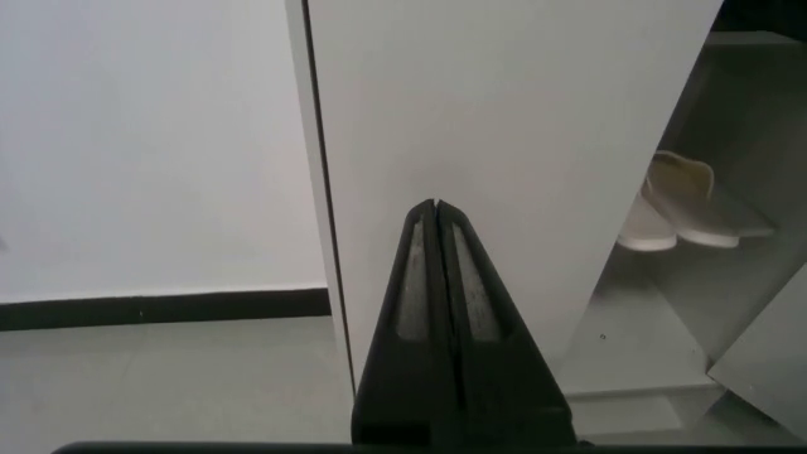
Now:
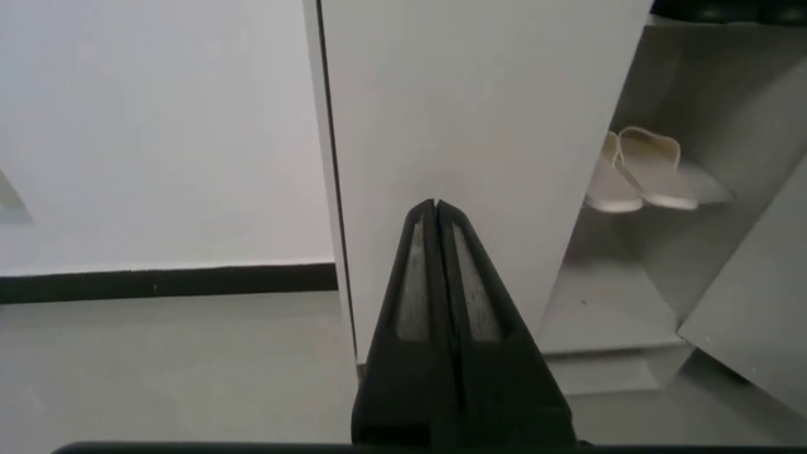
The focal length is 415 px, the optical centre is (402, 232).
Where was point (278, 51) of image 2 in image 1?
[270, 66]
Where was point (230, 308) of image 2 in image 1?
[221, 336]
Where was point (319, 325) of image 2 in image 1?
[316, 356]
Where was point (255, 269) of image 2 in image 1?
[248, 295]
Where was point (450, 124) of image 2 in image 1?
[466, 162]
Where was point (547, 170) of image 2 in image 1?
[577, 212]
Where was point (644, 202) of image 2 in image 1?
[678, 239]
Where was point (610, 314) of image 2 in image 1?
[633, 352]
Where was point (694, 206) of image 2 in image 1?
[734, 243]
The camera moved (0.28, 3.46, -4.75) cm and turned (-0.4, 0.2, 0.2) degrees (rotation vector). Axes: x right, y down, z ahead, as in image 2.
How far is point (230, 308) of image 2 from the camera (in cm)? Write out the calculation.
Match in image 1: (221, 336)
Lens distortion: small
With the camera's turn undone = (221, 336) rotated by (0.4, -0.2, -0.2) degrees = (220, 334)
Disparity in y = 334 - 308 = 26 px
Pixels from centre = 334 - 232 = 102 px
Depth = (focal length · move down - pixels from centre · move ahead) / disparity = (415 · 3.46 - 102 · (-4.75)) / 26 = (1435.9 - (-484.5)) / 26 = 1920.4 / 26 = 73.9 cm
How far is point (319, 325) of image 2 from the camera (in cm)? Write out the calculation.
Match in image 1: (316, 356)
Lens distortion: small
With the camera's turn undone = (316, 356) rotated by (0.4, -0.2, -0.2) degrees = (315, 353)
Disparity in y = 353 - 325 = 28 px
Pixels from centre = 353 - 232 = 121 px
Depth = (focal length · move down - pixels from centre · move ahead) / disparity = (415 · 3.46 - 121 · (-4.75)) / 28 = (1435.9 - (-574.75)) / 28 = 2010.65 / 28 = 71.8 cm
